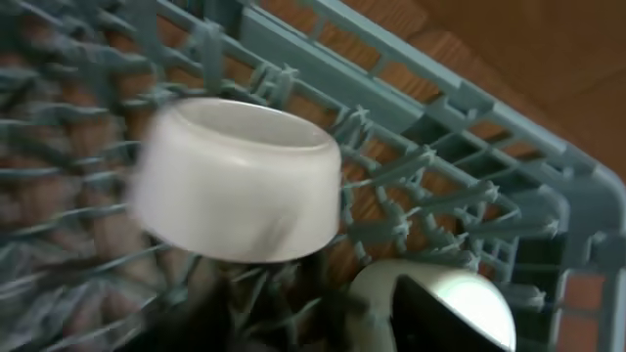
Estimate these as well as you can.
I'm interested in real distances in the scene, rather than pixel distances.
What's the length of the vector from the point at (411, 306) to the point at (541, 287)?
About 0.262 m.
In this picture, how far from the camera is the point at (345, 244)?
About 0.271 m.
How far off is the point at (235, 68) from whoever took this picture?
About 0.273 m.
Kindly provide the distance between the point at (135, 153) and the point at (94, 146).
About 0.029 m.
how far away is the point at (56, 271) from the camera in this shot
About 0.206 m.
How far is the point at (56, 271) from the point at (235, 68)?
About 0.197 m.
